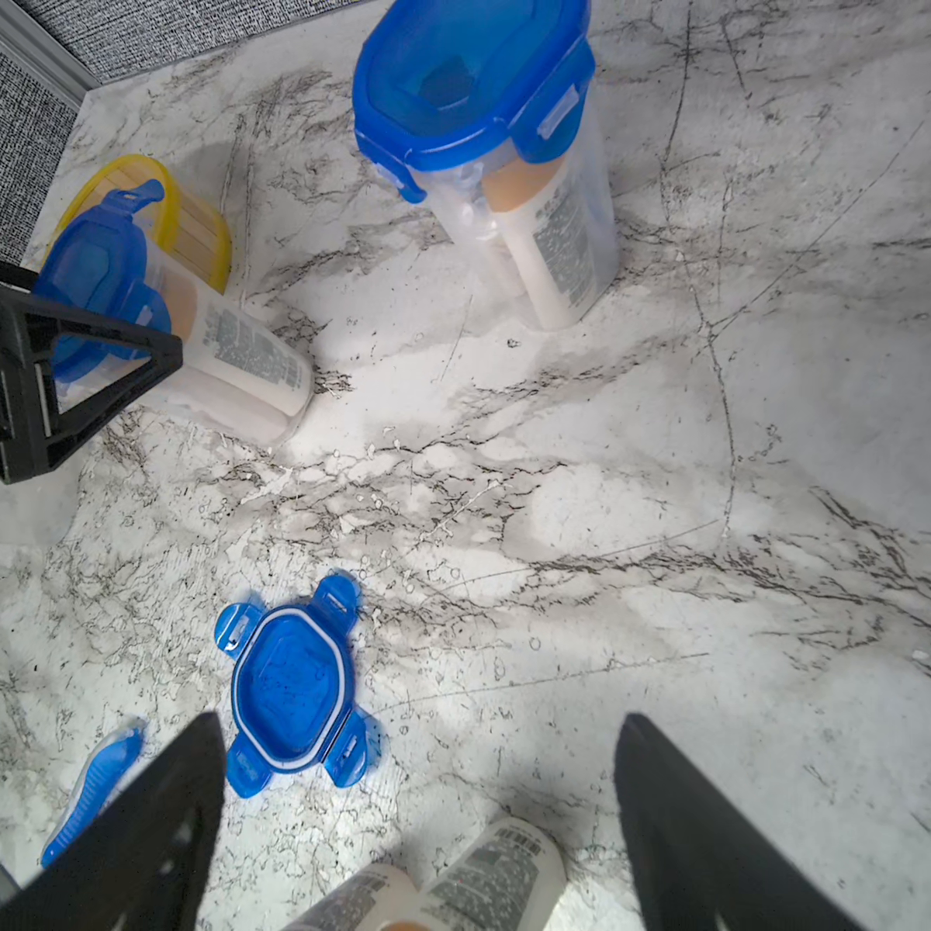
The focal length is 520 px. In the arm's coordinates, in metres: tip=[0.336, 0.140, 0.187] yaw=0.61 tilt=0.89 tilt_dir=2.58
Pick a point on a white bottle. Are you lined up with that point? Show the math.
White bottle: at (500, 887)
Where the gripper would land, going straight down: (588, 687)
Gap right in the picture ≈ -0.027 m
Gap up in the picture ≈ -0.060 m
Picture right, in the arm's axes = (cos(yaw), sin(yaw)) = (cos(0.61), sin(0.61)) = (0.820, 0.573)
Picture up, in the arm's axes = (-sin(yaw), cos(yaw)) = (-0.573, 0.820)
Move = gap right × picture right + gap up × picture up = -0.027 × (0.820, 0.573) + (-0.060) × (-0.573, 0.820) = (0.012, -0.065) m
Goal = tip + move = (0.336, 0.140) + (0.012, -0.065) = (0.348, 0.075) m
Distance to move = √(0.012² + (-0.065)²) = 0.066 m
Lined up (within 0.02 m)? 0.066 ≥ 0.02, so no
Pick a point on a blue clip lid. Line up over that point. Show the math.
Blue clip lid: at (474, 72)
Where the gripper would land, going straight down: (588, 687)
Gap right in the picture ≈ 0.004 m
Gap up in the picture ≈ 0.191 m
Picture right, in the arm's axes = (cos(yaw), sin(yaw)) = (cos(0.61), sin(0.61)) = (0.820, 0.573)
Picture up, in the arm's axes = (-sin(yaw), cos(yaw)) = (-0.573, 0.820)
Move = gap right × picture right + gap up × picture up = 0.004 × (0.820, 0.573) + 0.191 × (-0.573, 0.820) = (-0.106, 0.159) m
Goal = tip + move = (0.336, 0.140) + (-0.106, 0.159) = (0.230, 0.299) m
Distance to move = √((-0.106)² + 0.159²) = 0.191 m
Lined up before the move (within 0.02 m)? 0.191 ≥ 0.02, so no
